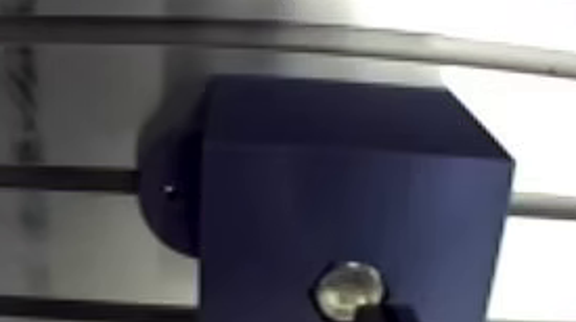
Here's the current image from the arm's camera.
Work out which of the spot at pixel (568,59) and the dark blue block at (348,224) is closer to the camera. The dark blue block at (348,224)
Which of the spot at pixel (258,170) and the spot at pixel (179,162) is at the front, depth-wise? The spot at pixel (258,170)
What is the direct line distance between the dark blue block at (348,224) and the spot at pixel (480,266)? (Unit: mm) 36 mm
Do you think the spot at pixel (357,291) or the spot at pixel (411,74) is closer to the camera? The spot at pixel (357,291)
